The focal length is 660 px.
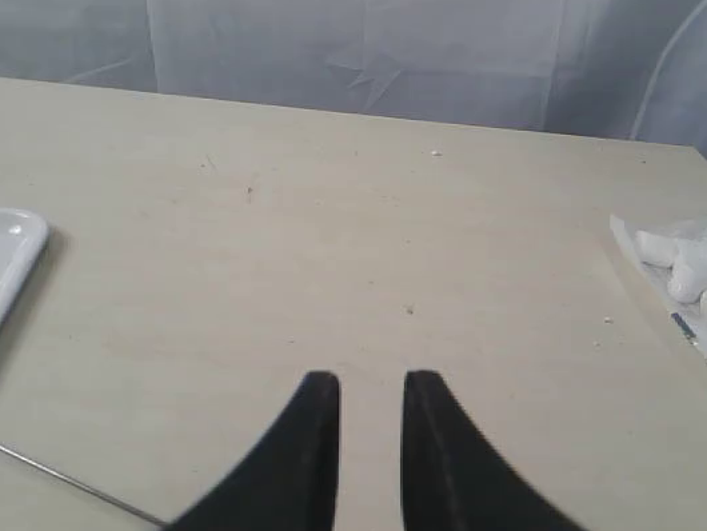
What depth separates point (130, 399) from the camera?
340mm

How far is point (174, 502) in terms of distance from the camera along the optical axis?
0.296m

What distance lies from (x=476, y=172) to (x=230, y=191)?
0.222 m

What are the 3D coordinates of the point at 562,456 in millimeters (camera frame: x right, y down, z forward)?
(105, 96, 331)

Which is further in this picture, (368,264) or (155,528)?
(368,264)

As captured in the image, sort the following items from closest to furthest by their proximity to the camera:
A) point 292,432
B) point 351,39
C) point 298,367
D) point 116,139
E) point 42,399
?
point 292,432 → point 42,399 → point 298,367 → point 116,139 → point 351,39

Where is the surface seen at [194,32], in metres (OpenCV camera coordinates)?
(-0.184, -0.270, 0.765)

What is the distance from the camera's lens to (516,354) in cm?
39.1

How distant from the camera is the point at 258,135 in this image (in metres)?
0.620

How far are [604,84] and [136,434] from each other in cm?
67.2

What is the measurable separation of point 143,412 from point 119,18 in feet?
1.915

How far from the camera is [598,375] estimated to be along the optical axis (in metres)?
0.382

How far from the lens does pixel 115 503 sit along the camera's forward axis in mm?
293

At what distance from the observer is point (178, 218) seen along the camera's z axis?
489 mm

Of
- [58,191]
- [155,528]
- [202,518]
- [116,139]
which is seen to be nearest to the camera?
[202,518]

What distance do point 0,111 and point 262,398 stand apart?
440 mm

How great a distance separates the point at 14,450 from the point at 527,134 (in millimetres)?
550

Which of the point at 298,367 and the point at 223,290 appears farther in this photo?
the point at 223,290

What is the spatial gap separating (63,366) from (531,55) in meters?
0.613

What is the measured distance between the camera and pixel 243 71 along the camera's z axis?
78.7 cm

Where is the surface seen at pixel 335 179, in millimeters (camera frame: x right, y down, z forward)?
(-15, -74, 560)

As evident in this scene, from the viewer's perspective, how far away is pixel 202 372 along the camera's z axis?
0.359 metres

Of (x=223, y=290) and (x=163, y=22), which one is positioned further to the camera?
(x=163, y=22)
